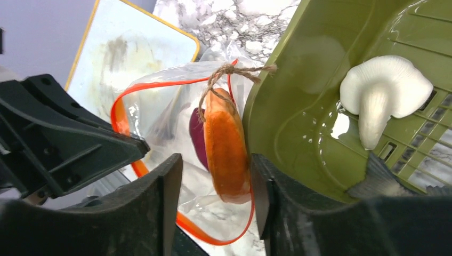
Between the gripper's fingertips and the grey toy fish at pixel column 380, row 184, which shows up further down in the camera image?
The grey toy fish at pixel column 380, row 184.
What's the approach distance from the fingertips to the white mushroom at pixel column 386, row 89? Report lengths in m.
Approximately 0.091 meters.
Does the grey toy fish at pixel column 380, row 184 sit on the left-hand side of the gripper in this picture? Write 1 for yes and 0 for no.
0
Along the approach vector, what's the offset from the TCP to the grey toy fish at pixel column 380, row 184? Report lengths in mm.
Approximately 27 millimeters.
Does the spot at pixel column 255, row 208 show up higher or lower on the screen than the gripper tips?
Lower.
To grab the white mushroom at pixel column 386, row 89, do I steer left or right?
Right.
